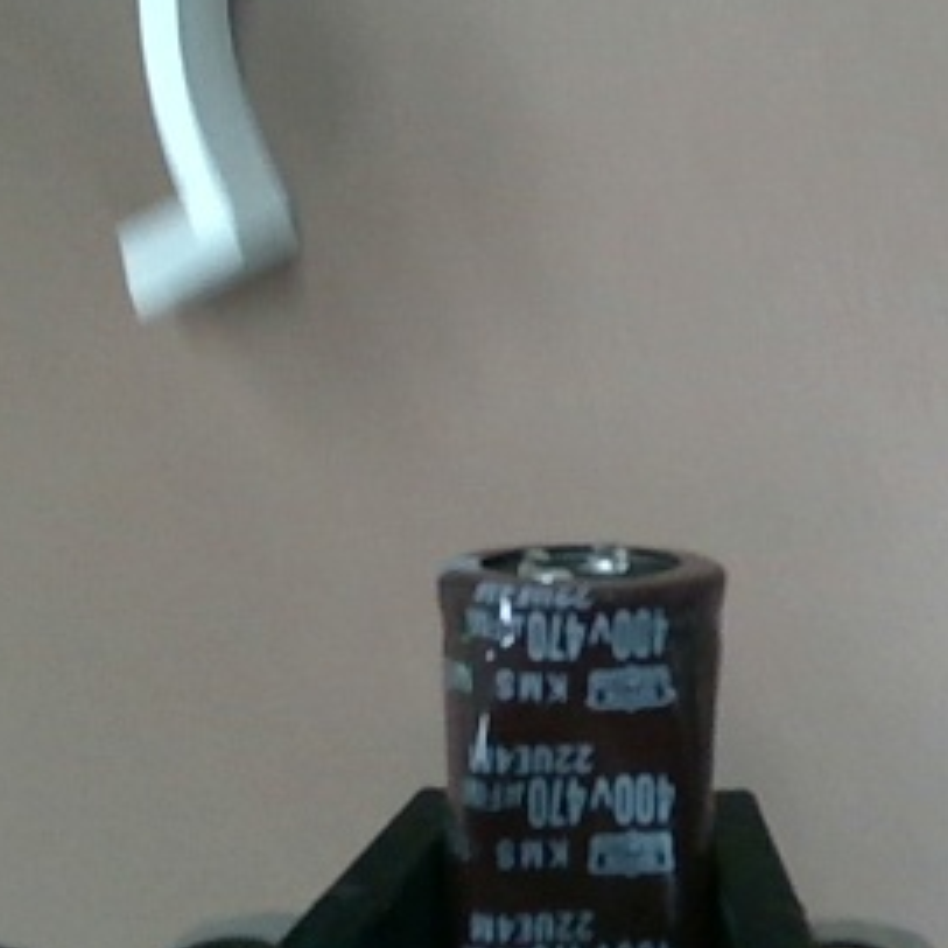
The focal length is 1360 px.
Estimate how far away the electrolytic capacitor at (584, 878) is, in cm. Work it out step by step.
Physical span ≈ 2.4 cm
Endpoints: (456, 878), (708, 878)
Span in the image = 708 - 456 = 252 px
Depth = focal length · physical span / span in the image = 1360 · 2.4 / 252 = 13.0 cm
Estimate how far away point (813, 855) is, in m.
0.29
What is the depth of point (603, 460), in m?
0.27
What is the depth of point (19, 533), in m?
0.27
